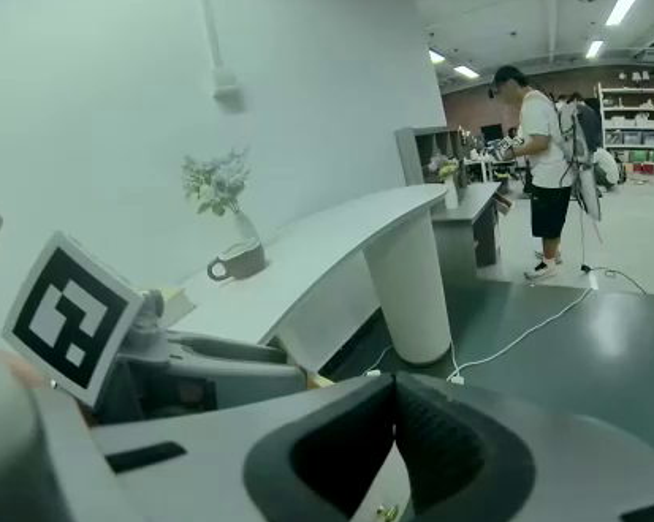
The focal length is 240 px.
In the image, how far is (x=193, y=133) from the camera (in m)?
0.735

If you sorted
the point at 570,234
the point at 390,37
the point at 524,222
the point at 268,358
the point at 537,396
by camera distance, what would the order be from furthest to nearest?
1. the point at 524,222
2. the point at 570,234
3. the point at 390,37
4. the point at 537,396
5. the point at 268,358

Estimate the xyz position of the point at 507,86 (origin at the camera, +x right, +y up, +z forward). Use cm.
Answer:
(112.9, 121.5, 108.1)

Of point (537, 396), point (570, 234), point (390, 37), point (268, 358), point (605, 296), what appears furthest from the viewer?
point (570, 234)

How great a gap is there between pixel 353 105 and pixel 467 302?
1286 mm

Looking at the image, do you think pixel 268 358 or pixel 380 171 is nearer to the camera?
pixel 268 358

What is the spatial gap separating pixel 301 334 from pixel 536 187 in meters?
1.755

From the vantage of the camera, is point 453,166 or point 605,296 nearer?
point 605,296

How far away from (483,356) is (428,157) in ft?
4.220

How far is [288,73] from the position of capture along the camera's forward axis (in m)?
0.902

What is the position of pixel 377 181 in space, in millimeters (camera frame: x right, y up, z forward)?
(274, 457, 1299)

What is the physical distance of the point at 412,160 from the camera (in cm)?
136.7

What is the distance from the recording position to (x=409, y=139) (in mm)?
1315

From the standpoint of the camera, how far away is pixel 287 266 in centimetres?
52.6

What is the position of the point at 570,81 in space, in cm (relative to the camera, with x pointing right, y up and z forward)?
(456.4, 376.7, 245.4)

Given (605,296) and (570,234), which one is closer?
(605,296)

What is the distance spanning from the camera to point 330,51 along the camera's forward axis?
1.000m

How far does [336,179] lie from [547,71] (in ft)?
18.865

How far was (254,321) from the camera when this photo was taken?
0.359 m

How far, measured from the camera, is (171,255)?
0.742 metres

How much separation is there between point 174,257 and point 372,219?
62.8 cm

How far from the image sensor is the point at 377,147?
128.1 centimetres

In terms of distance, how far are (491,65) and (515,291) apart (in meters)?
5.288
